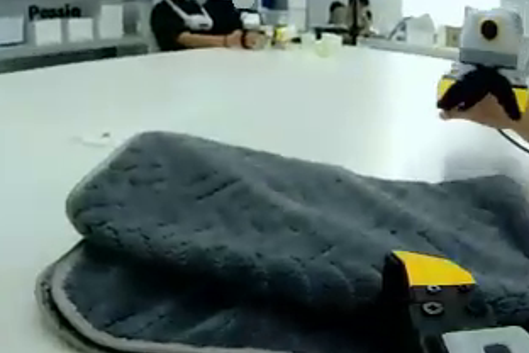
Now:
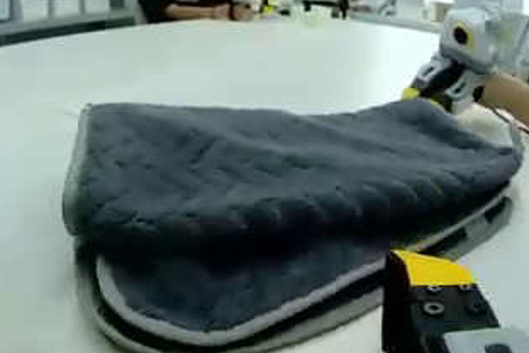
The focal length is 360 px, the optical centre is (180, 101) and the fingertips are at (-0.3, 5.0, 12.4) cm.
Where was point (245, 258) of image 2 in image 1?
[253, 295]
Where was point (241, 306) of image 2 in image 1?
[252, 341]
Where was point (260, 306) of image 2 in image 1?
[272, 344]
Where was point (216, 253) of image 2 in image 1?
[221, 285]
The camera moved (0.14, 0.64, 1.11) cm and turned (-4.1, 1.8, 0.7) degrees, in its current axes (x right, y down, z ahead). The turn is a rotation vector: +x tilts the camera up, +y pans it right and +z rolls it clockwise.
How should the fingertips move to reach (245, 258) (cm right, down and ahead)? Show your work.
Match in image 1: (253, 295)
Lens distortion: too large to triangulate
Depth ≈ 14.9 cm
Right of the camera ≈ 2.9 cm
Down from the camera ≈ 7.0 cm
Offset = (right, down, depth) − fingertips = (2.9, 7.0, 14.9) − (-0.3, 5.0, 12.4) = (3.2, 2.0, 2.5) cm
Would closing now pinch that exact spot? no
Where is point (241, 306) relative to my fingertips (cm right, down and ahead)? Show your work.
Match in image 1: (252, 341)
Lens distortion: too large to triangulate
Depth ≈ 13.1 cm
Right of the camera ≈ 2.6 cm
Down from the camera ≈ 8.5 cm
Offset = (right, down, depth) − fingertips = (2.6, 8.5, 13.1) − (-0.3, 5.0, 12.4) = (2.9, 3.5, 0.7) cm
Would closing now pinch that exact spot? no
